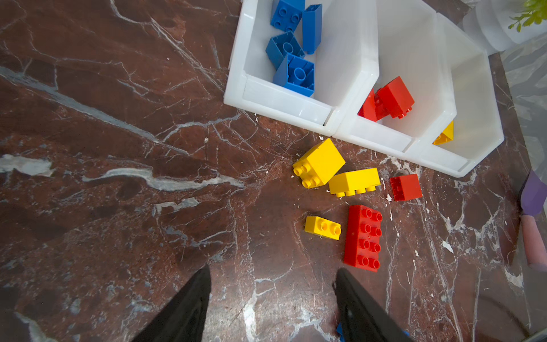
Input: Which vertical line of a 3x3 composition grid lies closer to the small red brick at (406, 187): right or left?
a) right b) left
Output: a
Input: If the small red brick at (406, 187) were pushed straight toward the small yellow brick at (322, 227), which way would it move from the camera's view, right or left?
a) right b) left
Output: b
